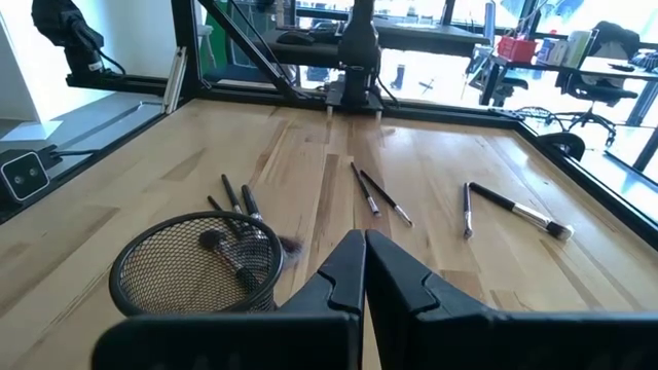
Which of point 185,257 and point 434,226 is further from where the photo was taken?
point 434,226

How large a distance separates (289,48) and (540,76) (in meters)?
3.084

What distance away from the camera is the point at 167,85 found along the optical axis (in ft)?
2.189

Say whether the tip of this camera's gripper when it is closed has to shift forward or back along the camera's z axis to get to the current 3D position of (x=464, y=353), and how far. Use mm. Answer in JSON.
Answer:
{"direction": "back", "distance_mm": 67}

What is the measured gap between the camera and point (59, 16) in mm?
665

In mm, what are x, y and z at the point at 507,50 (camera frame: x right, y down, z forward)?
(1144, -888, 2189)

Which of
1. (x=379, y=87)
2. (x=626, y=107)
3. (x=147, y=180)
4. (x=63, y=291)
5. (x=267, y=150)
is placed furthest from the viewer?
(x=626, y=107)

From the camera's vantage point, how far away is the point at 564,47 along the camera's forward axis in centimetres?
206.7

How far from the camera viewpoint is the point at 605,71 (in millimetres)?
2086

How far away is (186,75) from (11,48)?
253.4cm

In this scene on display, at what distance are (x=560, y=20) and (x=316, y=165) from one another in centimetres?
377.2

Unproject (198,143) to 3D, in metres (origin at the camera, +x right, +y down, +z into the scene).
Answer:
(-0.223, -0.067, 0.542)

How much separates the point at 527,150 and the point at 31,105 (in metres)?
3.248

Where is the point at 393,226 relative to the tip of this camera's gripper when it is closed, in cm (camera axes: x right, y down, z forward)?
(5.8, 3.1, 28.3)

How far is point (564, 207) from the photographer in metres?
0.464

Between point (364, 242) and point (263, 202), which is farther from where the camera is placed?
point (263, 202)

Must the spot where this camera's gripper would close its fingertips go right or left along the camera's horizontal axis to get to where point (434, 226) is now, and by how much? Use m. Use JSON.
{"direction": "right", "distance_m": 0.108}

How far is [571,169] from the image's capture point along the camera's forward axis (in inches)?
22.10

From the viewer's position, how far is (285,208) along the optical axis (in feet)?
1.326

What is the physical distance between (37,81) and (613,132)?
16.571 ft

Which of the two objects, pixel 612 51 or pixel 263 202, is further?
pixel 612 51

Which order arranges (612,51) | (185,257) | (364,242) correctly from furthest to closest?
1. (612,51)
2. (185,257)
3. (364,242)

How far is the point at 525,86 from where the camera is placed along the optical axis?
10.060ft

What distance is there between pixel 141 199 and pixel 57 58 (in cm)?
309.2

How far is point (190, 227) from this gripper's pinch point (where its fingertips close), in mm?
153

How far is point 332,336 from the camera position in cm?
3.4

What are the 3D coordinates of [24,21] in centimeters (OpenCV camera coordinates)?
(-218.2, -114.4, 230.5)
